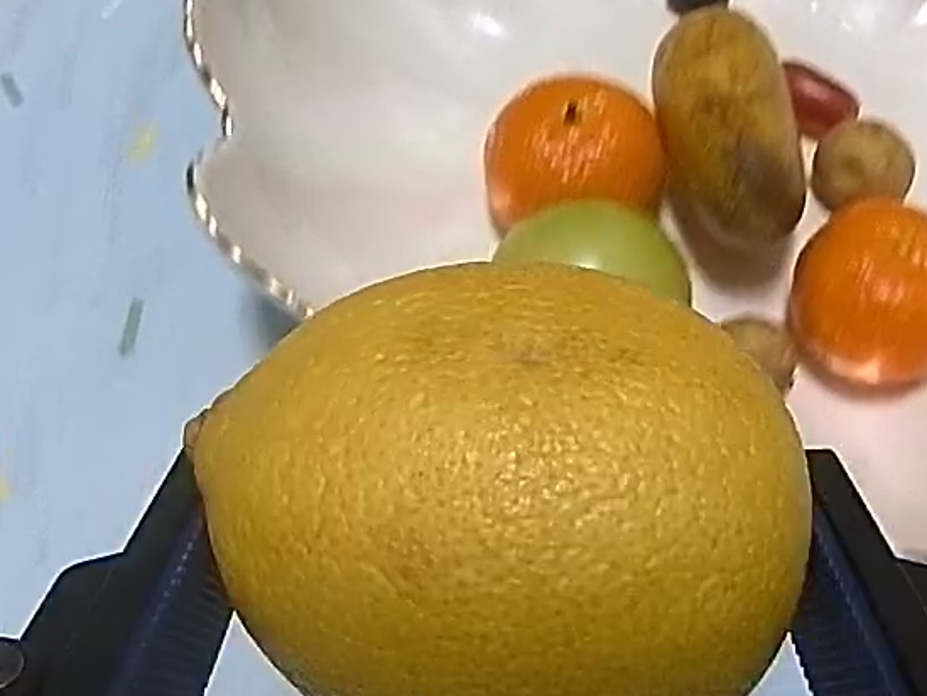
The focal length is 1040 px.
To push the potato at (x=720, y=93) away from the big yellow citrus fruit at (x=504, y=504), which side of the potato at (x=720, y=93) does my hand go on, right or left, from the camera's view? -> left
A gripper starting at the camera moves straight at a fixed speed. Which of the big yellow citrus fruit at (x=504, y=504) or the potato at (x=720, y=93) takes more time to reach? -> the potato
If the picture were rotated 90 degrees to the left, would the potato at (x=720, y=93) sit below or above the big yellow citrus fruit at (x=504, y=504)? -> above
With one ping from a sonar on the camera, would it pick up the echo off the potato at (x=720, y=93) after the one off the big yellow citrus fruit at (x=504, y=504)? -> yes
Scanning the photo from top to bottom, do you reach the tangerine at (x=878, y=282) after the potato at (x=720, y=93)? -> yes
